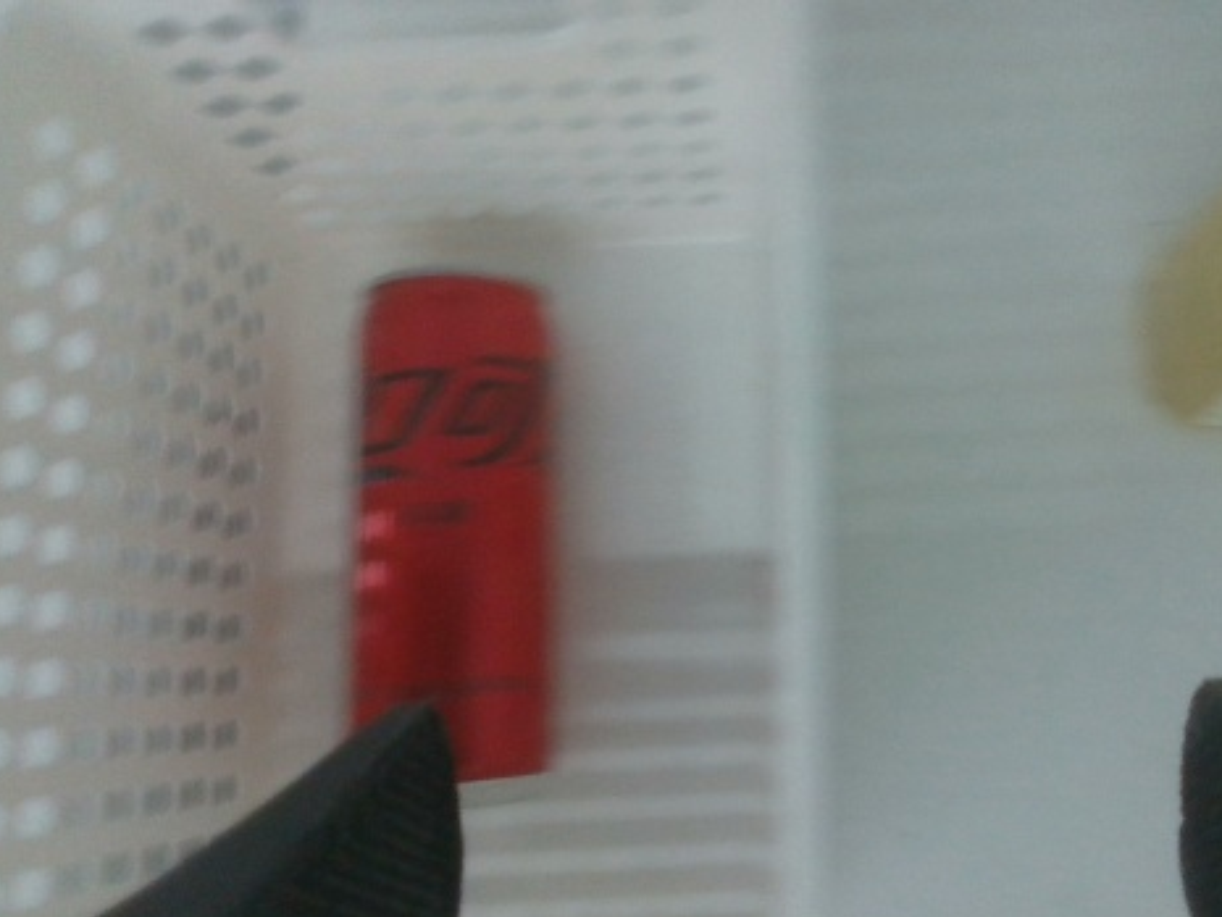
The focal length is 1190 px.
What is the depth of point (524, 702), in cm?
29.9
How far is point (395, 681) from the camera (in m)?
0.290
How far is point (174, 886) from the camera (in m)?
0.083
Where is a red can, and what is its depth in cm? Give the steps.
Pixel: (453, 513)
Endpoints: (452, 277), (452, 729)
Apparent size = 729 − 277 = 452 px
Physical size ≈ 11.8 cm
Depth = focal length × physical size ÷ apparent size = 1190 × 11.8 ÷ 452 = 31.1 cm
